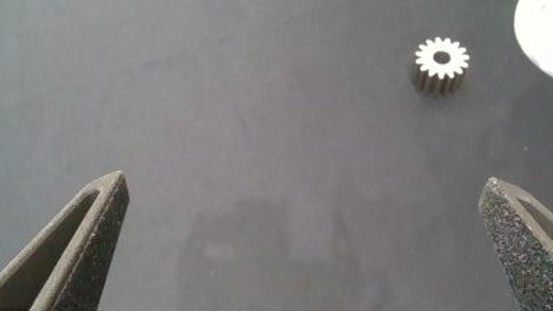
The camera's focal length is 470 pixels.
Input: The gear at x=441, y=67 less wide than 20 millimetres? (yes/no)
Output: no
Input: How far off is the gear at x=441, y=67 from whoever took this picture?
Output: 0.379 metres
